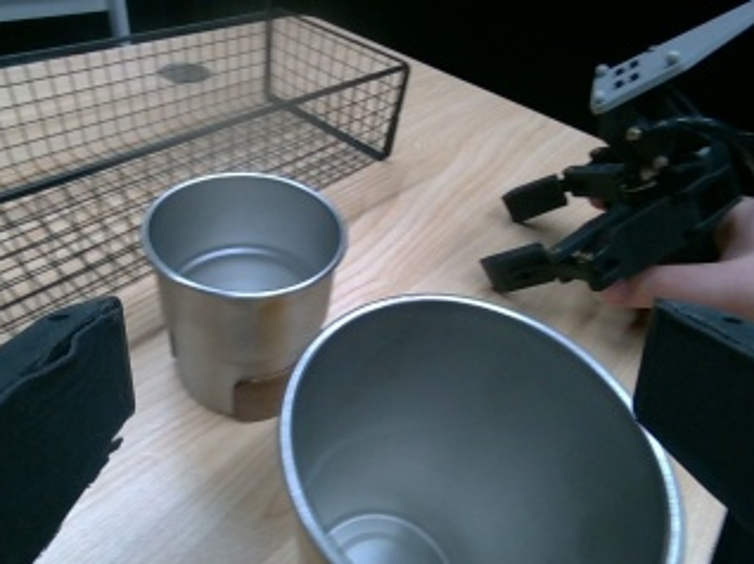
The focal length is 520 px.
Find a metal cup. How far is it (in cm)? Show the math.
Pixel: (243, 233)
Edges: (195, 399), (261, 176)
Size in the image = √((261 - 195)² + (399 - 176)²) = 233 px
True size ≈ 10.4 cm
Depth = focal length × true size / size in the image = 520 × 10.4 / 233 = 23.2 cm
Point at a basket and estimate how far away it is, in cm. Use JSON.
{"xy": [3, 159], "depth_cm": 35.1}
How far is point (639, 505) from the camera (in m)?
0.116
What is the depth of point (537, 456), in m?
0.151
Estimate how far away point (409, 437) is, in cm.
17.6
